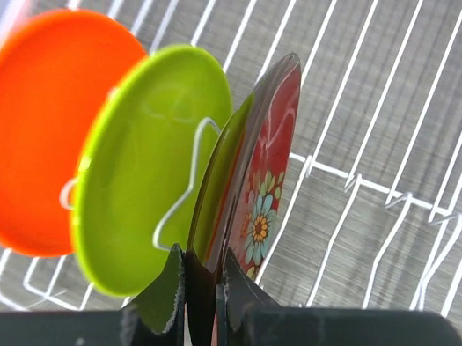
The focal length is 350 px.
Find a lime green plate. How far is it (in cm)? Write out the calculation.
Pixel: (135, 165)
Endpoints: (90, 280), (194, 47)
Span in pixels = √((194 - 90)² + (280 - 47)²) = 255 px
Physical span ≈ 12.4 cm
Depth = focal length × physical span / span in pixels = 350 × 12.4 / 255 = 17.0 cm
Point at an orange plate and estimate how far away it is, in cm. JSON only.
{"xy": [39, 90], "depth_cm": 17.4}
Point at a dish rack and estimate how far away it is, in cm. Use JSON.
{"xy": [385, 224], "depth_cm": 26.6}
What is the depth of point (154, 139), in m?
0.17
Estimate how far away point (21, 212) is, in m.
0.19
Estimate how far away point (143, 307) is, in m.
0.08
